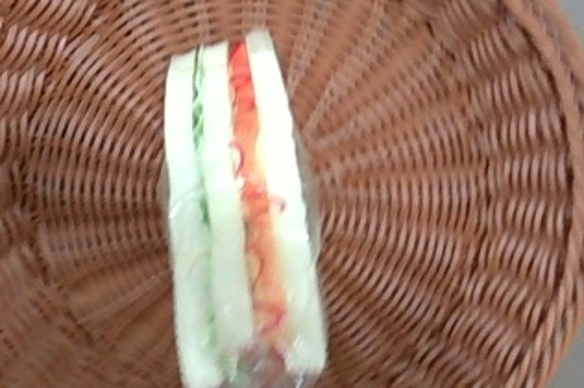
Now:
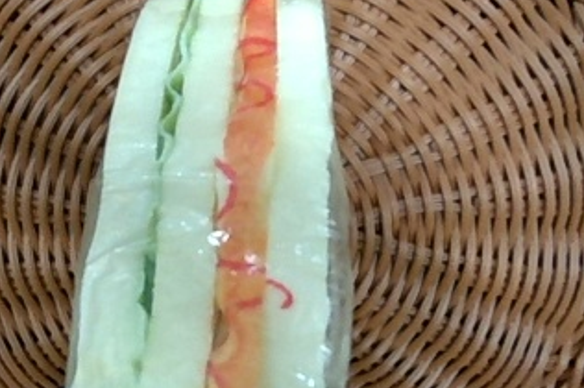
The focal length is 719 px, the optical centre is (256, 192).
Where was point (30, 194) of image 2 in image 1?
[110, 197]
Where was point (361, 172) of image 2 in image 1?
[315, 147]
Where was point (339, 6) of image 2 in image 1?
[285, 49]
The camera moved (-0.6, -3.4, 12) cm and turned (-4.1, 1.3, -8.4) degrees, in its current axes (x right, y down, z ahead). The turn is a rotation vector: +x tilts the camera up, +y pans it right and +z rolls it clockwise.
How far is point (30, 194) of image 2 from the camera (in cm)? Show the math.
Same point in image 1: (110, 197)
Lens distortion: small
With the camera's turn undone = (110, 197) rotated by (4.1, -1.3, 8.4) degrees = (97, 123)
Disparity in y = 123 - 194 = -71 px
Pixels from centre = 123 - 192 = -69 px
Depth = (focal length * move down - pixels from centre * move ahead) / disparity = (719 * (-3.4) - (-69) * 12) / (-71) = (-2444.6 - (-828)) / (-71) = -1616.6 / (-71) = 22.8 cm
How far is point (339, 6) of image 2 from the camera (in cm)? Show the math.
Same point in image 1: (285, 49)
Lens distortion: small
With the camera's turn undone = (285, 49) rotated by (4.1, -1.3, 8.4) degrees = (294, 0)
Disparity in x = 294 - 339 = -45 px
Pixels from centre = 294 - 256 = 38 px
Depth = (focal length * move right - pixels from centre * move ahead) / disparity = (719 * (-0.6) - 38 * 12) / (-45) = (-431.4 - 456) / (-45) = -887.4 / (-45) = 19.7 cm
